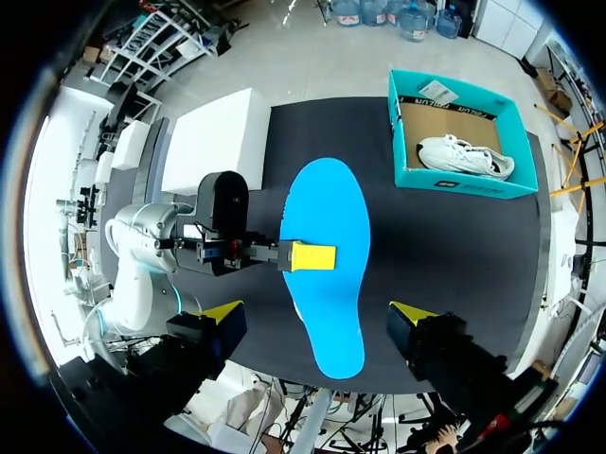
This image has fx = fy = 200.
(1) Relative to the camera, is the shoebox at (407, 113) nearer than the insole at (327, 274)? (Y/N)
Solution: N
(2) Relative to the camera, is the spot at (406, 83) nearer than the spot at (187, 104)? (Y/N)
Solution: Y
(3) Relative to the camera, is the spot at (237, 90) nearer than the spot at (276, 346)? (Y/N)
Solution: N
(4) Relative to the camera, is the spot at (465, 147) nearer than the spot at (249, 320)? (Y/N)
Solution: Y
(5) Please report the distance between the lens and the spot at (250, 274). (in cm) No need to be exact. Just the number.
Solution: 61
(6) Estimate the distance that separates the shoebox at (407, 113) and the insole at (327, 274). (in cm) No need to be exact. Just the number.
Solution: 56
